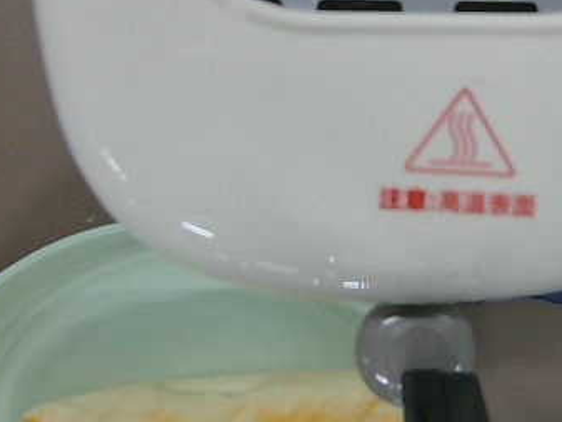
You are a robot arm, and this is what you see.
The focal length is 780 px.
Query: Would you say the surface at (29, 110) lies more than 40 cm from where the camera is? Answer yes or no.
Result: No
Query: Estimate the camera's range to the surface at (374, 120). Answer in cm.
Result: Approx. 11.9 cm
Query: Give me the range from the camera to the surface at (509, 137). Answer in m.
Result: Approx. 0.118 m
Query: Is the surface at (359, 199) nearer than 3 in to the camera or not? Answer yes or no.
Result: No
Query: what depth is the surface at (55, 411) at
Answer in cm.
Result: Approx. 27.6 cm
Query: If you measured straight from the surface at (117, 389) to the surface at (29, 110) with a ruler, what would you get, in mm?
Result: Approx. 101 mm
